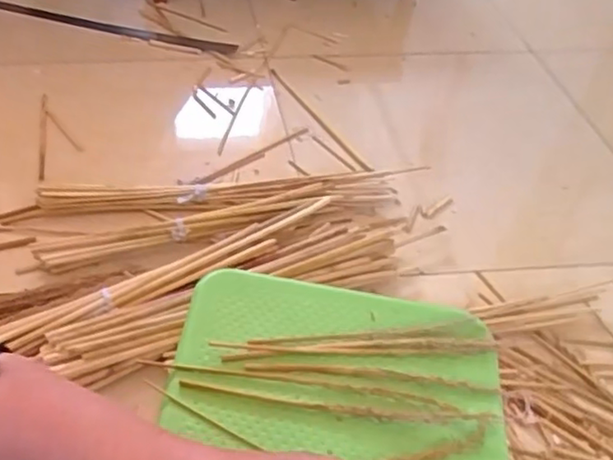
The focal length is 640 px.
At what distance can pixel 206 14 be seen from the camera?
1.442 meters

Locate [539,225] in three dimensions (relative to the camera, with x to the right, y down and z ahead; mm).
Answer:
(355, -9, 1085)

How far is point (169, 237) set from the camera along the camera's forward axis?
3.058 ft

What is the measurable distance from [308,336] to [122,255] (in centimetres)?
50.0

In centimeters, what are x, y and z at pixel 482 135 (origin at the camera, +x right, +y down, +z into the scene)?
(29.9, -16.9, 119.9)

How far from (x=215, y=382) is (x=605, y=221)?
84.6 centimetres

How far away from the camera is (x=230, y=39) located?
135.9 cm

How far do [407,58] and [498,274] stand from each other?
57.0 cm

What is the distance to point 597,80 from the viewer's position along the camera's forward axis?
1.502 metres

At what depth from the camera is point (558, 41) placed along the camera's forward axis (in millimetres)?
1525

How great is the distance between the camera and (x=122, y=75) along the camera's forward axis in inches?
49.25

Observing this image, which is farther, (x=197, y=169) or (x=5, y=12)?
(x=5, y=12)

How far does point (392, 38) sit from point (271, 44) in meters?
0.262

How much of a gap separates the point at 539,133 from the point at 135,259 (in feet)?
2.478

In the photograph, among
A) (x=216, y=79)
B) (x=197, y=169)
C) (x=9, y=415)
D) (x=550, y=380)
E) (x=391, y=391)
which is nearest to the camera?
(x=9, y=415)

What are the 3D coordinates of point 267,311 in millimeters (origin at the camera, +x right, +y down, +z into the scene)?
(-34, 63, 505)

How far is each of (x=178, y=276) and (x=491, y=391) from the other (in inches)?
19.13

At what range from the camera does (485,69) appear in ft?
4.543

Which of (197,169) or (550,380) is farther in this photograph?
(197,169)

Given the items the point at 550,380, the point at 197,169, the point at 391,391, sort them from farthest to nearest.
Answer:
the point at 197,169
the point at 550,380
the point at 391,391

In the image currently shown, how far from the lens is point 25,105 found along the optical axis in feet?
3.775

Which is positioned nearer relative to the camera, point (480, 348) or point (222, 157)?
point (480, 348)

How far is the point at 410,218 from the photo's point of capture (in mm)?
1080
